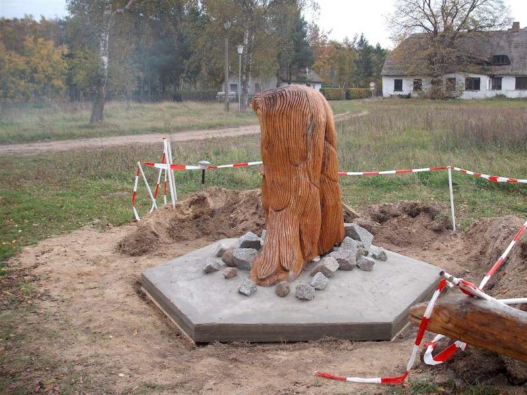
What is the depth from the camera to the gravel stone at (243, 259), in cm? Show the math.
Edge pixels: (232, 253), (257, 253)
Physical span across the line of sight ≈ 27.4 cm
Span in pixels = 257 − 232 = 25 px
Focal length ≈ 540 px
Distance from the camera = focal length × physical span / span in pixels = 540 × 27.4 / 25 = 591.8 cm
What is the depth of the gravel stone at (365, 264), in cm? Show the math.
Edge pixels: (356, 263), (375, 263)
Physical span across the line of sight ≈ 20.7 cm
Span in pixels = 375 − 356 = 19 px
Distance from the camera = focal length × physical span / span in pixels = 540 × 20.7 / 19 = 588.3 cm
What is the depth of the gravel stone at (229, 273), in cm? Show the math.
Edge pixels: (222, 272), (237, 272)
Physical span across the line of sight ≈ 16.3 cm
Span in pixels = 237 − 222 = 15 px
Distance from the camera = focal length × physical span / span in pixels = 540 × 16.3 / 15 = 586.8 cm
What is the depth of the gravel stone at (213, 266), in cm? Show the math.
Edge pixels: (204, 266), (222, 266)
Physical span across the line of sight ≈ 20.4 cm
Span in pixels = 222 − 204 = 18 px
Distance from the camera = focal length × physical span / span in pixels = 540 × 20.4 / 18 = 612.0 cm
